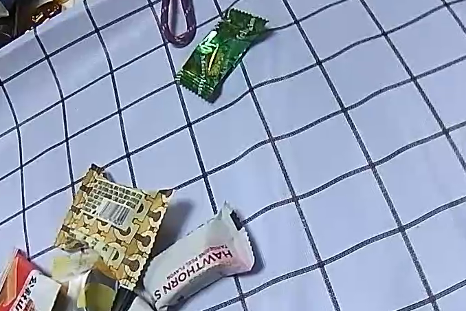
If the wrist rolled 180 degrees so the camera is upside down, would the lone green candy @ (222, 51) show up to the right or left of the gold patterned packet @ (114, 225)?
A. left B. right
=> A
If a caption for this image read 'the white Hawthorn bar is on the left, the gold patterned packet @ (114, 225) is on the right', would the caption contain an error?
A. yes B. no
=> A
